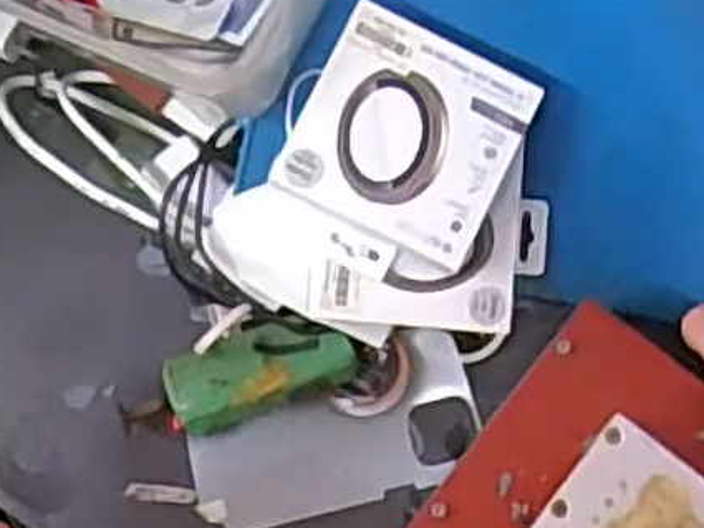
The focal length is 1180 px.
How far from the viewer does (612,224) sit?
646mm

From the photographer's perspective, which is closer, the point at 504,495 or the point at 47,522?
the point at 504,495

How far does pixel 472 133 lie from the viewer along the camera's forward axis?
59.2 centimetres

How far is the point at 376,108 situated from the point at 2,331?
25.9 cm

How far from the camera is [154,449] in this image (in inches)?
25.24

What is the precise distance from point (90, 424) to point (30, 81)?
198 millimetres

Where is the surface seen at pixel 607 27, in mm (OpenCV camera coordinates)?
(134, -124, 613)

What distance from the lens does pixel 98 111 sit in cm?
67.7

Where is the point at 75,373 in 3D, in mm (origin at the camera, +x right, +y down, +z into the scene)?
(-156, 62, 674)

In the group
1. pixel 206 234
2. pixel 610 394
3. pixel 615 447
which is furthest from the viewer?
pixel 206 234

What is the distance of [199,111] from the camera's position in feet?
2.157

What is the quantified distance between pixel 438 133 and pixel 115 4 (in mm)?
178

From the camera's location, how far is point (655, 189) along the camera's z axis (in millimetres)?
631

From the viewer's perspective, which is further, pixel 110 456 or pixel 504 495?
pixel 110 456

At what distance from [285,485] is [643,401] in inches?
7.72

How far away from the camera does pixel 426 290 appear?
0.608m

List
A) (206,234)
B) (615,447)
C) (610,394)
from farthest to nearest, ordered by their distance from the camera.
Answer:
(206,234) > (610,394) > (615,447)

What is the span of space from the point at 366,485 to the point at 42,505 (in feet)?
0.579

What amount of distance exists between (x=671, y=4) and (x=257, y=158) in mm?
227

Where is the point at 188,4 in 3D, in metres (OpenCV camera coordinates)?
(-0.083, -0.132, 0.601)

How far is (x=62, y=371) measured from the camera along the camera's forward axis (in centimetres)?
67.0

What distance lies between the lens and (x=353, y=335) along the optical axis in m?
0.624

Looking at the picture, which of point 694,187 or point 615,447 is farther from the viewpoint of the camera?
point 694,187
